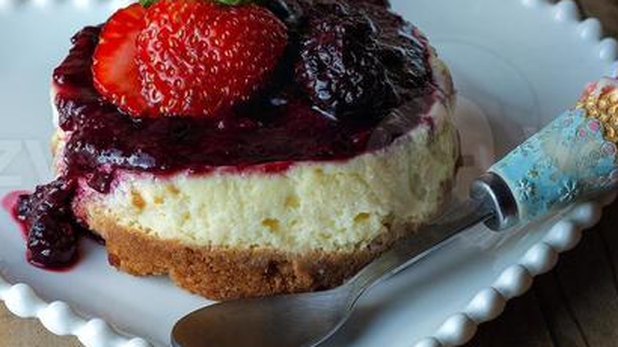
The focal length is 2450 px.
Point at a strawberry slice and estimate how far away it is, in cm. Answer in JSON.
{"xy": [190, 44], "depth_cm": 56.0}
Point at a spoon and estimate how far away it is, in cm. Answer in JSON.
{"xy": [492, 202], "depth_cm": 56.6}
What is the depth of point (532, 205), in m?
0.57
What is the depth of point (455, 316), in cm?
54.9
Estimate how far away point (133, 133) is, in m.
0.56
